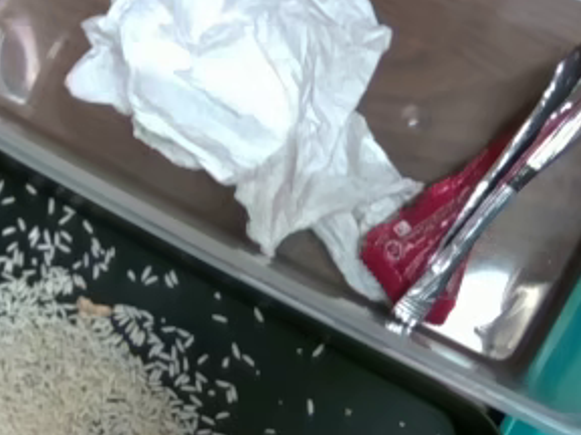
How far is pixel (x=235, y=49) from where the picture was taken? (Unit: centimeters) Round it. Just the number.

27

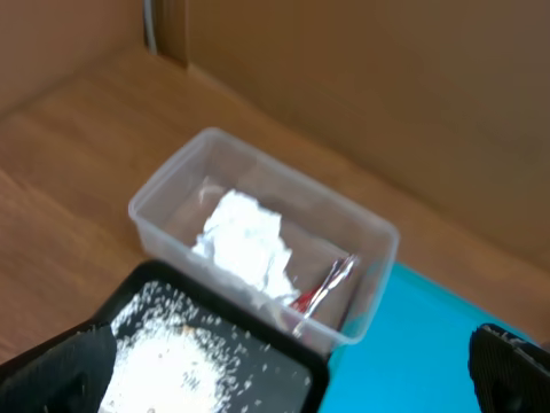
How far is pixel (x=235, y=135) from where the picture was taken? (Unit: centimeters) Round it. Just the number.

69

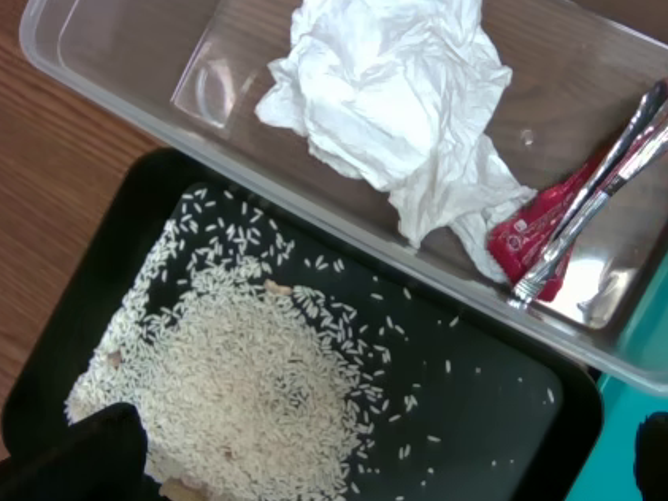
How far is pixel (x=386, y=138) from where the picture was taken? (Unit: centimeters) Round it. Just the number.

27

